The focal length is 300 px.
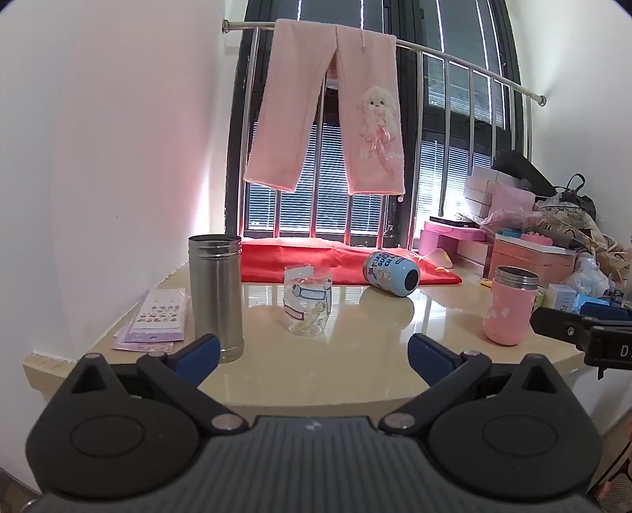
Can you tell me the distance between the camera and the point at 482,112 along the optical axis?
3.578 ft

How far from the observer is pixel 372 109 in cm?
89.8

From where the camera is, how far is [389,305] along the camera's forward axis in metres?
0.562

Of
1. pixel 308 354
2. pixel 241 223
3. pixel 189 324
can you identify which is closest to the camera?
pixel 308 354

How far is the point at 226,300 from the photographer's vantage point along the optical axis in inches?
12.84

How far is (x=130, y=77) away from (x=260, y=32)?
790 millimetres

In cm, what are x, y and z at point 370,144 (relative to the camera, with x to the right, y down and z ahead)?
(18.6, -40.2, 92.6)

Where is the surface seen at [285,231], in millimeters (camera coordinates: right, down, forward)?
(-111, -123, 1110)

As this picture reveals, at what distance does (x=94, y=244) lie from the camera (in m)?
0.333

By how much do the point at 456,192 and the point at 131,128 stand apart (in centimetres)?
116.9

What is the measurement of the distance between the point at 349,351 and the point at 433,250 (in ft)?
2.518

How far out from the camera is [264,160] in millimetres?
906

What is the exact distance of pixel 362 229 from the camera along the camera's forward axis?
117.5 centimetres

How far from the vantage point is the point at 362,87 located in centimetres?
89.6

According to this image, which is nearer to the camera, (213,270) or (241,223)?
(213,270)

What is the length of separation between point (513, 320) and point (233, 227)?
3.195ft

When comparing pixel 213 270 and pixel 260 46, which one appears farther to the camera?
pixel 260 46

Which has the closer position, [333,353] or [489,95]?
[333,353]

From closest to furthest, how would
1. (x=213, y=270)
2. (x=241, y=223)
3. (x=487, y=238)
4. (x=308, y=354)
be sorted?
(x=213, y=270) → (x=308, y=354) → (x=487, y=238) → (x=241, y=223)

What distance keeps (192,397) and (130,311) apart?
0.472 meters

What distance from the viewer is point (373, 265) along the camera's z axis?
25.55 inches

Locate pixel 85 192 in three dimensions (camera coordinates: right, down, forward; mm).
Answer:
(-303, -94, 294)

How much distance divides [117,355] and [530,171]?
4.374ft
